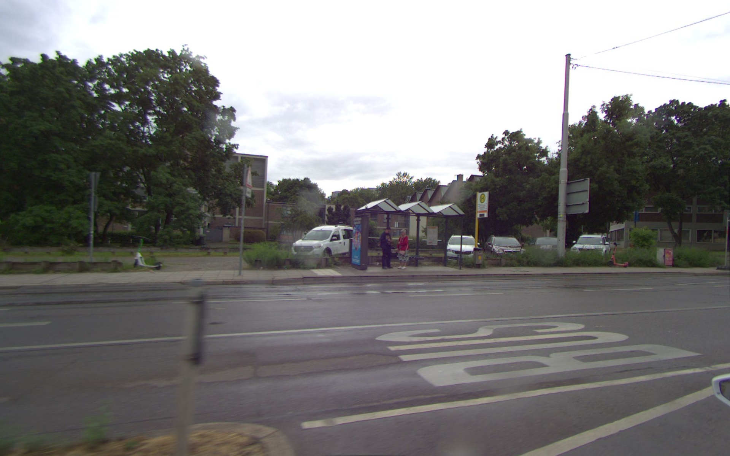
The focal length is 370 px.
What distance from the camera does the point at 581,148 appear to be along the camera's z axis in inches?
1162

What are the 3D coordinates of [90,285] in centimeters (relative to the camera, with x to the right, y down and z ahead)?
(-779, 147, 1050)

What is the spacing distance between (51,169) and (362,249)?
27.1 m

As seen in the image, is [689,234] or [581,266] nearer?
[581,266]

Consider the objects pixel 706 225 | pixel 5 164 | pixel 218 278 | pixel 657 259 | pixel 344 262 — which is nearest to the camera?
pixel 218 278

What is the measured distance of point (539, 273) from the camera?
50.9 ft

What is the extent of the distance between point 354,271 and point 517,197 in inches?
1163

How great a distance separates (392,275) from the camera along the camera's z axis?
13503 mm

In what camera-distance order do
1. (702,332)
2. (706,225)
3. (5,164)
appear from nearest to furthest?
(702,332) < (5,164) < (706,225)

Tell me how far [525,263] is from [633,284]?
5.86 metres

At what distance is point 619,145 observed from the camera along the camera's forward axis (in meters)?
29.8

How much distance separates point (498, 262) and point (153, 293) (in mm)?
14935

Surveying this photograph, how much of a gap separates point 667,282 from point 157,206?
31503mm

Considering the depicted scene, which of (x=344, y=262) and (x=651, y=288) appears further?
(x=344, y=262)

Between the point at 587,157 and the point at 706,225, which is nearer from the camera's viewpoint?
the point at 587,157

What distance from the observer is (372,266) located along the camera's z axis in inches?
635

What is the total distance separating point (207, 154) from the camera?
37.1 m

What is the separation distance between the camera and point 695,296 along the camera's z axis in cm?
995

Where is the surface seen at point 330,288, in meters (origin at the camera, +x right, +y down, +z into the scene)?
(-1.07, 1.61, 10.90)

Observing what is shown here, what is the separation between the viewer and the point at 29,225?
26320 mm

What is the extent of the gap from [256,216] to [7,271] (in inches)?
2438

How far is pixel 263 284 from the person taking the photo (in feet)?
38.9

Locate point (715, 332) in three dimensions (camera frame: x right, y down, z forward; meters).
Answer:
(5.63, 1.59, 6.07)
